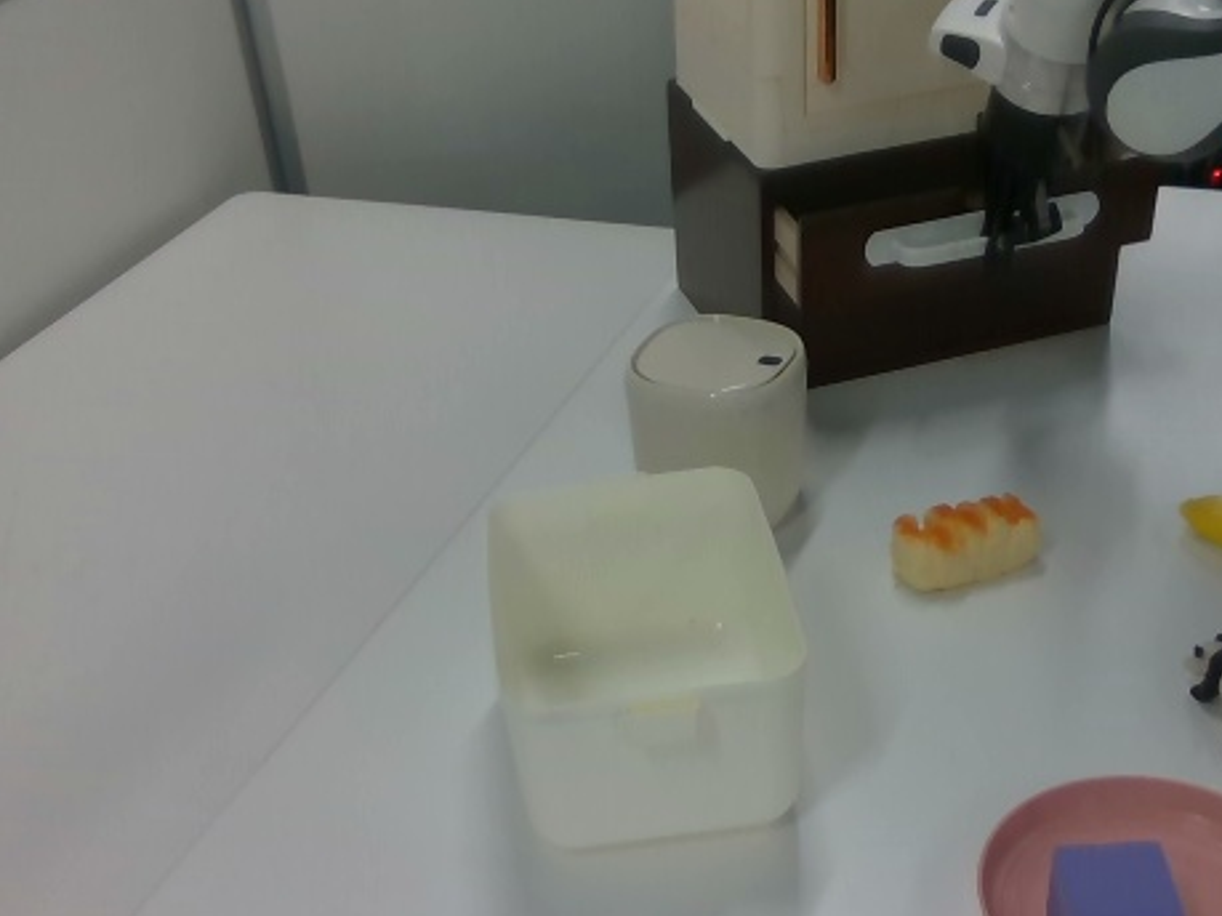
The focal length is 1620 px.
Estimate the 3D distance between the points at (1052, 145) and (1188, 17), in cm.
19.9
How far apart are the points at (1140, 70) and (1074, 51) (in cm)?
11.7
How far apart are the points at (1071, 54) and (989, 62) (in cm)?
6.6
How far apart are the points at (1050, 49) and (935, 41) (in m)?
0.096
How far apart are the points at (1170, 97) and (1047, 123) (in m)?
0.177
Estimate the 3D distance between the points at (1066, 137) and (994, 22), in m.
0.100
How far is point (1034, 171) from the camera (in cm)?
121.1
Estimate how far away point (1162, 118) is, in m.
1.013
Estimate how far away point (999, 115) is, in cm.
118.8
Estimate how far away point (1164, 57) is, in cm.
99.3
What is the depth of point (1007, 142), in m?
1.197
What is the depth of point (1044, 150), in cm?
119.4
